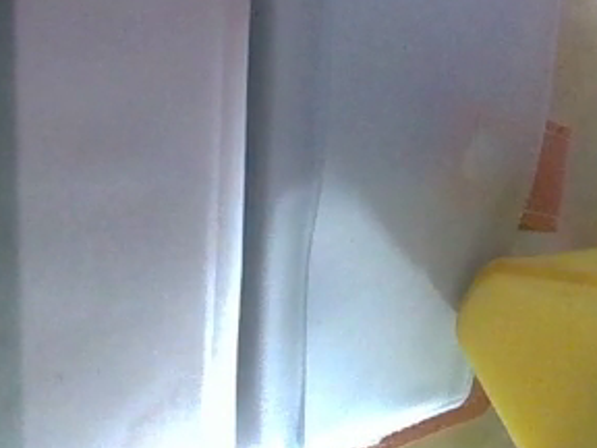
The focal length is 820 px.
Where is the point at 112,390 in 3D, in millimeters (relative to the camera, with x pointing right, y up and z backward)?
(-26, -24, -114)

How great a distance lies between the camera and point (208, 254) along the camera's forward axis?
12.1 centimetres

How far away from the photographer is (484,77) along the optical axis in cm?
15.1

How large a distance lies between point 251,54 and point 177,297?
3.8 centimetres

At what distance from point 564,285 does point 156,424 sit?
3.05 inches

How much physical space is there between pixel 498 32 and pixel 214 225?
67 millimetres

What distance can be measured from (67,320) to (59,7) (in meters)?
0.041

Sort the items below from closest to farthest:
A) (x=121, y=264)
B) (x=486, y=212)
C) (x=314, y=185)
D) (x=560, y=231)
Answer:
1. (x=121, y=264)
2. (x=314, y=185)
3. (x=486, y=212)
4. (x=560, y=231)

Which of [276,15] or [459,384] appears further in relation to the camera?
[459,384]

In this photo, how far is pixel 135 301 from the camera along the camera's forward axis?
11.4 cm

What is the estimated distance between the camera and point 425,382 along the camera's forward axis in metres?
0.160

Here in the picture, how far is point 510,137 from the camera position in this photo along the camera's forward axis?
15.9 cm

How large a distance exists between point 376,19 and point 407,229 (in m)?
0.037

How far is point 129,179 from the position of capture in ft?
0.357

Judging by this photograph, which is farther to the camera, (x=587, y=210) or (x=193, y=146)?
(x=587, y=210)

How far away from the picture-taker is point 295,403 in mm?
141

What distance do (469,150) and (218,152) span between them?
0.178 feet

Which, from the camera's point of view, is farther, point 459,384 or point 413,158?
point 459,384

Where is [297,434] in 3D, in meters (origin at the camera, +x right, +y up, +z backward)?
(-0.001, -0.036, -0.143)

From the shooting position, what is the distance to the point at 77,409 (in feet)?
0.364

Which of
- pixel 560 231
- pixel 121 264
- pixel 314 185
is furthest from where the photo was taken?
pixel 560 231

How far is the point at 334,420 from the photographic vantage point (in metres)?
0.147

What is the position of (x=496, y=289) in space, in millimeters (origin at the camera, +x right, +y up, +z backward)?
(36, -12, -156)
